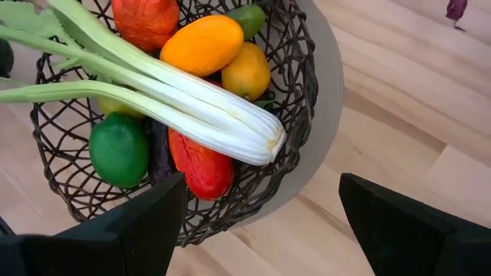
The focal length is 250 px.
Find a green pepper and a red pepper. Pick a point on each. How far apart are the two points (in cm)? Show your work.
Green pepper: pixel (119, 149), depth ≈ 27.0 cm
Red pepper: pixel (201, 168), depth ≈ 25.2 cm
Gap in the image plane ≈ 9.4 cm
Depth gap = 27.0 − 25.2 = 1.8 cm
Straight-line distance = √(gap in the image plane² + depth gap²) = √(9.4² + 1.8²) = 9.6 cm
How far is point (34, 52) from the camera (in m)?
0.44
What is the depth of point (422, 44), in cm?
28.5
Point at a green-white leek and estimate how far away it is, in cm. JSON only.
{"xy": [177, 92], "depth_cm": 24.5}
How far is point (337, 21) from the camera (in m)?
0.31
